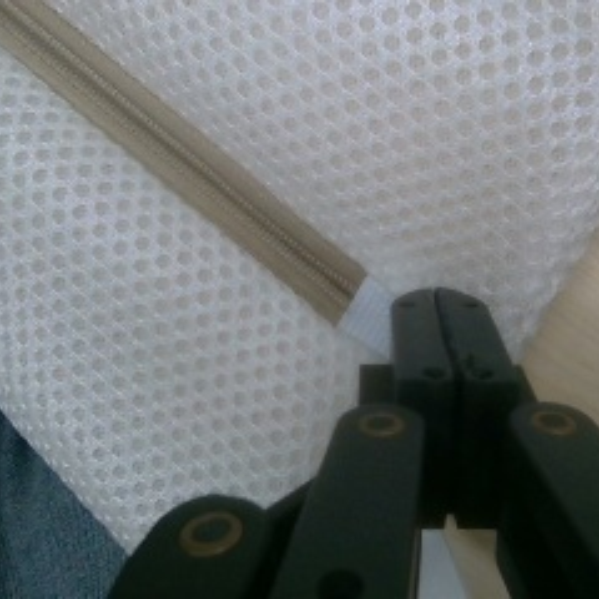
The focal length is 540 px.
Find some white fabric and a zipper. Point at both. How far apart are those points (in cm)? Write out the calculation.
White fabric: at (445, 123), depth ≈ 10.0 cm
Zipper: at (26, 26), depth ≈ 12.6 cm
Gap across the image ≈ 10.0 cm
Depth gap = 12.6 - 10.0 = 2.6 cm
Total distance = √(gap across the image² + depth gap²) = √(10.0² + 2.6²) = 10.3 cm
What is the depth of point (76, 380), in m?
0.109
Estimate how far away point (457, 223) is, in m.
0.101
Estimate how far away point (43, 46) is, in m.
0.125
